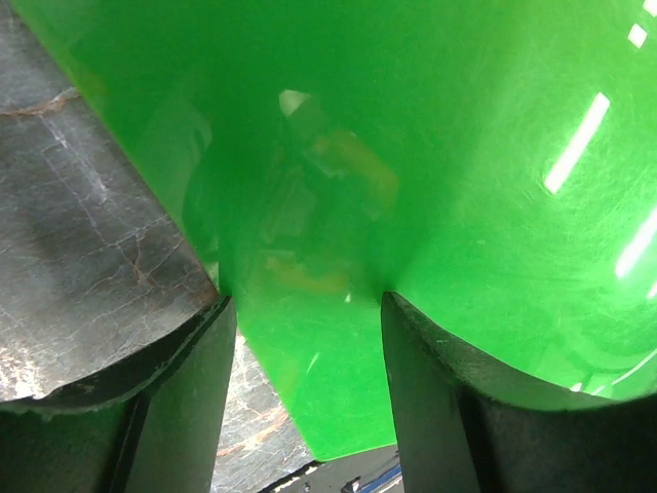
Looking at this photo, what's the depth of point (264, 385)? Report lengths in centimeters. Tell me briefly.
I'd say 18.2 centimetres.

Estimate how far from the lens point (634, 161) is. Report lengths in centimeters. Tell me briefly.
Around 17.2 centimetres.

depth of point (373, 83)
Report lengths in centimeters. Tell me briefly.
Depth: 11.8 centimetres.

